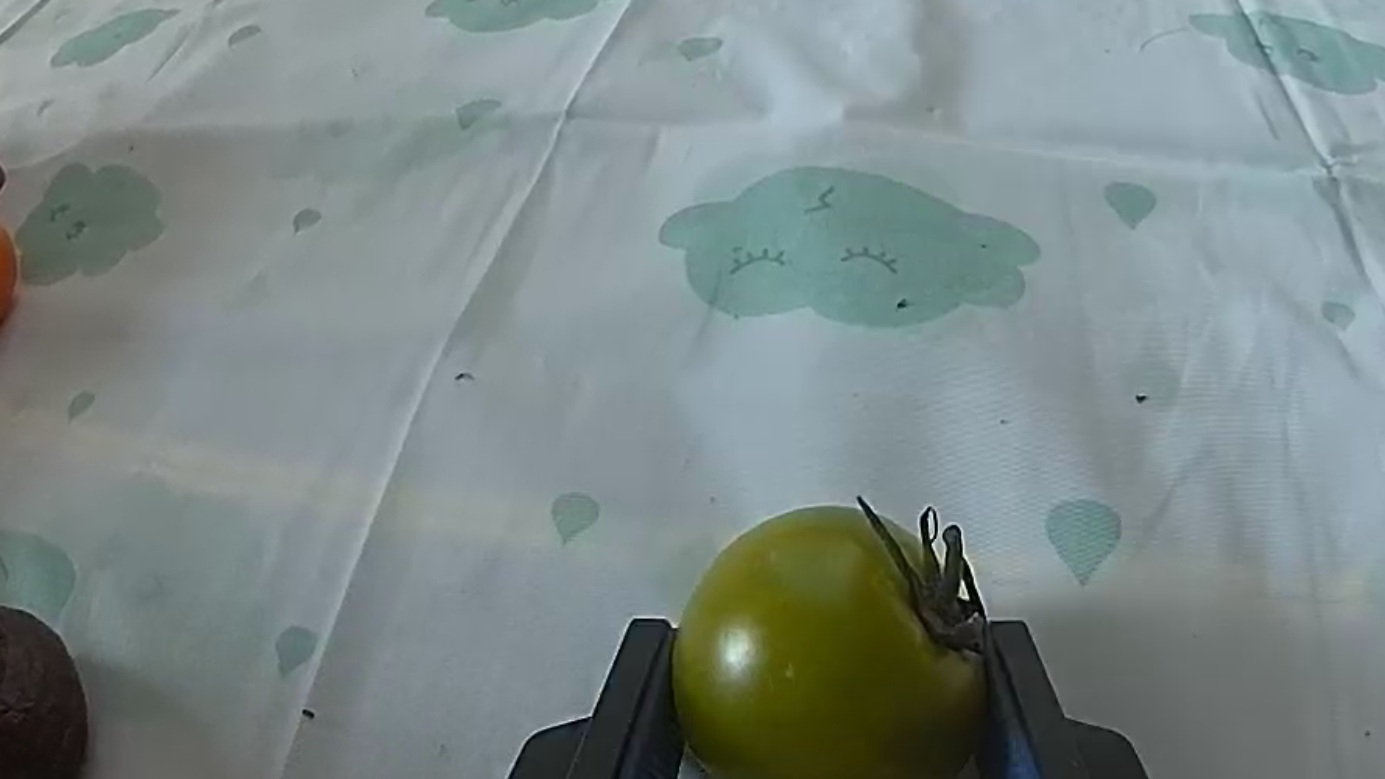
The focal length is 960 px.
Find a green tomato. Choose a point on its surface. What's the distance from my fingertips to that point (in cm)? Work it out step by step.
Where the fingertips would meet: at (827, 663), depth ≈ 12.9 cm
Green tomato: at (828, 669), depth ≈ 9.7 cm
Ahead = object depth - fingertip depth = 9.7 - 12.9 = -3.2 cm
Right of the fingertips ≈ 0.0 cm
Down from the fingertips ≈ -0.9 cm
Distance = √(ahead² + right² + down²) = √((-3.2)² + 0.0² + (-0.9)²) = 3.3 cm
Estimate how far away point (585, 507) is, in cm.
14.6
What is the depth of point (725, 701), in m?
0.100
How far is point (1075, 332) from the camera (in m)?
0.169
